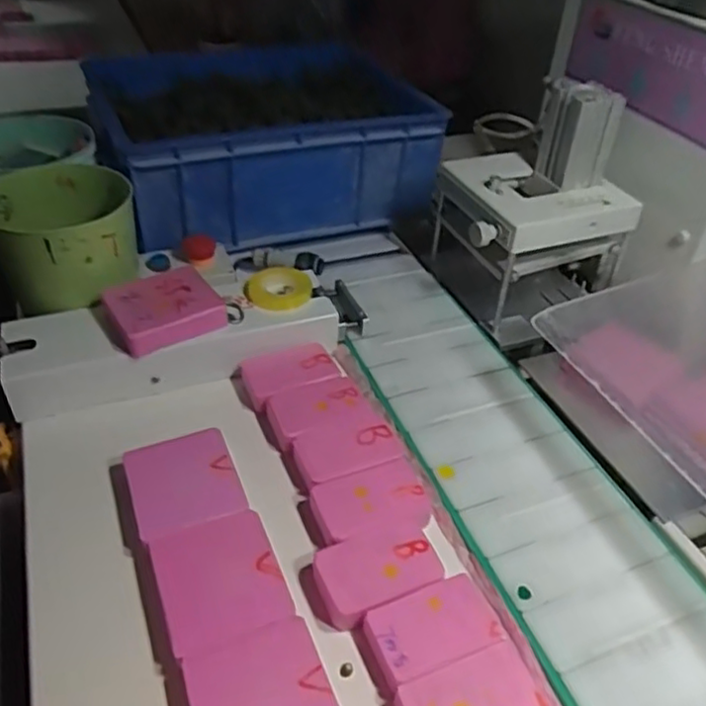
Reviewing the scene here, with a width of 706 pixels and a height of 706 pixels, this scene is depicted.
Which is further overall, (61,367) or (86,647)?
(86,647)

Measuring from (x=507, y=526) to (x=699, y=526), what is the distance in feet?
0.450

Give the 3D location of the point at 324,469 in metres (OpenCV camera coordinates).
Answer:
(-0.019, 0.078, 0.447)

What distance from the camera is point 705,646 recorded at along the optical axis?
1.237 ft

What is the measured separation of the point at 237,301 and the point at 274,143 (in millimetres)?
174

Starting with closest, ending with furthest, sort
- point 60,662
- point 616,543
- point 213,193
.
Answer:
point 616,543
point 60,662
point 213,193

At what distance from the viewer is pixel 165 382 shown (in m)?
0.523

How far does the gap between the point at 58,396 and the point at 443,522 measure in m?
0.297

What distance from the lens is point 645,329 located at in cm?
56.7

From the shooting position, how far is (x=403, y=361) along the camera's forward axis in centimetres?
55.6

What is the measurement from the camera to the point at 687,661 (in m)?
0.370

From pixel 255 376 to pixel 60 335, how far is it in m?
0.155

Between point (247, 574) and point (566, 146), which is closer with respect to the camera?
point (247, 574)

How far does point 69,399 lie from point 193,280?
0.430ft

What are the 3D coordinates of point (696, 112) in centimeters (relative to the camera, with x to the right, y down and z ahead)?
(28.2, -19.8, 54.5)

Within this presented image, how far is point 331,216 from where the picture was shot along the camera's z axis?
72.6cm

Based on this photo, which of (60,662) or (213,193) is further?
(213,193)

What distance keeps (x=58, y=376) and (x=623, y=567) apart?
40.8 centimetres

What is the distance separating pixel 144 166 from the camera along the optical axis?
579mm

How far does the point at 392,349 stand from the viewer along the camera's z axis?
56.7 centimetres

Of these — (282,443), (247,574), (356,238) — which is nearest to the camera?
(247,574)

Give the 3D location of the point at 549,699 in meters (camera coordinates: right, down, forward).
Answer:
(0.105, 0.186, 0.357)

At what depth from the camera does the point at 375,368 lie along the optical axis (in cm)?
55.3
